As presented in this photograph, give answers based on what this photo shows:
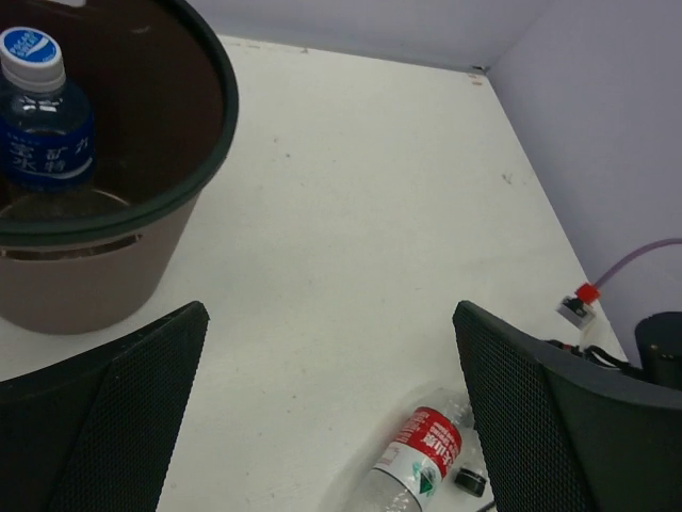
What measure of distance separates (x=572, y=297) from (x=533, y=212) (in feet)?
1.118

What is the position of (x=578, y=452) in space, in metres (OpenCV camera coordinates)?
(0.042, 0.035, 0.074)

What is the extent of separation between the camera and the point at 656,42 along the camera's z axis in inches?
26.80

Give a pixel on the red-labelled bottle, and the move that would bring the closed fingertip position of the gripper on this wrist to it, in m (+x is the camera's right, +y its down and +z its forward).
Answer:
(421, 453), offset (0.082, 0.170, 0.266)

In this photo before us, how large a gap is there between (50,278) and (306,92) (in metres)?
0.481

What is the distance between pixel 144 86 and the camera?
29.4 cm

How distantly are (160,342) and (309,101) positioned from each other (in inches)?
22.51

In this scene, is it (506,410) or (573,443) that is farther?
(506,410)

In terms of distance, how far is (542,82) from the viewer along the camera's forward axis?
84.6 cm

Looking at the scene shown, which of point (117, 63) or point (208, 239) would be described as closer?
point (117, 63)

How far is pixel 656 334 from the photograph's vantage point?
36.1 cm

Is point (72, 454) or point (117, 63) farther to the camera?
point (117, 63)

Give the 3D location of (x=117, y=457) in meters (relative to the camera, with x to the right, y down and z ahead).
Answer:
(-0.051, 0.044, 0.091)

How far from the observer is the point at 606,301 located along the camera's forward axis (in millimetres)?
793

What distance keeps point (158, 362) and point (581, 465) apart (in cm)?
10.0

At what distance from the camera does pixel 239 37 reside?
606 mm

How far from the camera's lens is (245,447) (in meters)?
0.399

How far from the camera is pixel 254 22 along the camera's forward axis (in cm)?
62.6

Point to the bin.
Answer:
(107, 267)
